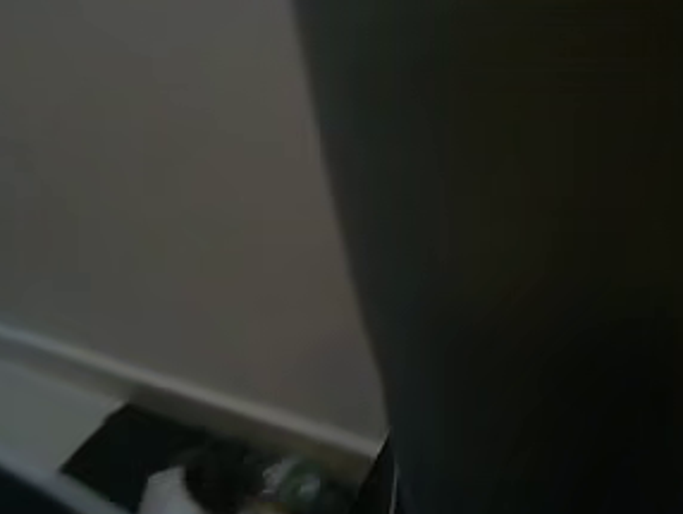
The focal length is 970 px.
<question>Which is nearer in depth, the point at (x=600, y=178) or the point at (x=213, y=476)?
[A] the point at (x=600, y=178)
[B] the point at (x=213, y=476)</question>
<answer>[A] the point at (x=600, y=178)</answer>
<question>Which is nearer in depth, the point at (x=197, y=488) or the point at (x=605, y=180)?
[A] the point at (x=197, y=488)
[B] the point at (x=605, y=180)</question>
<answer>[B] the point at (x=605, y=180)</answer>
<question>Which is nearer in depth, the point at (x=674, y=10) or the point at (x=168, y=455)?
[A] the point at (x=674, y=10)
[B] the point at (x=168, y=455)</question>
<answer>[A] the point at (x=674, y=10)</answer>
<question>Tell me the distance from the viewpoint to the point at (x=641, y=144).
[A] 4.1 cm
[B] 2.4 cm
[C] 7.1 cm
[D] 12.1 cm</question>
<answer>[A] 4.1 cm</answer>
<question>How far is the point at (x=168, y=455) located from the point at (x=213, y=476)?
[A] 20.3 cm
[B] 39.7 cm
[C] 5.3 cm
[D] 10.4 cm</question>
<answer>[D] 10.4 cm</answer>
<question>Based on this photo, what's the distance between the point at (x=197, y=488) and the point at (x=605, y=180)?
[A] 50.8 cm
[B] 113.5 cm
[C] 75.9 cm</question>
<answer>[C] 75.9 cm</answer>
